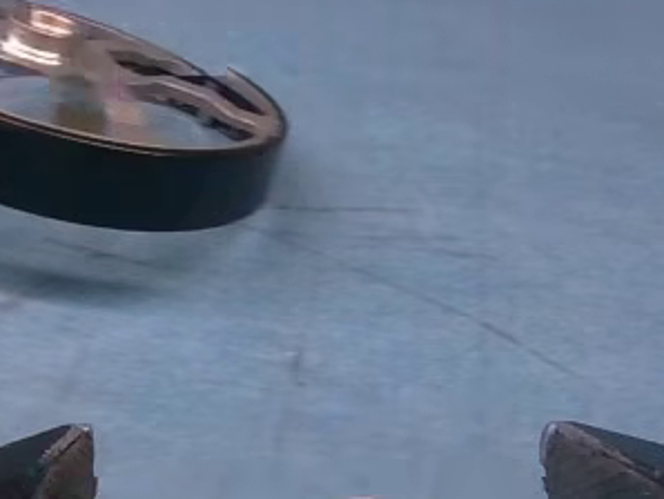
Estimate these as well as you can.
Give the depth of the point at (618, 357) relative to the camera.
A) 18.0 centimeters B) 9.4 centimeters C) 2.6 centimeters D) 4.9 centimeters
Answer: A
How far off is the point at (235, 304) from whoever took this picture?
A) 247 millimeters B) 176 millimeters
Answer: B
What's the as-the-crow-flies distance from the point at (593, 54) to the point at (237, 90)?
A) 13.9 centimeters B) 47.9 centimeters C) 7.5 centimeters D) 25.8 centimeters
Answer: A
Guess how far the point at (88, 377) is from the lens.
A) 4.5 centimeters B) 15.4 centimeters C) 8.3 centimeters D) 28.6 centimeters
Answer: B
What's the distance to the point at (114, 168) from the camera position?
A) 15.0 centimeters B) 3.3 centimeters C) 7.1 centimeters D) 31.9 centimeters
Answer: A
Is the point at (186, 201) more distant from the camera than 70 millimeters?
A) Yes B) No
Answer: A
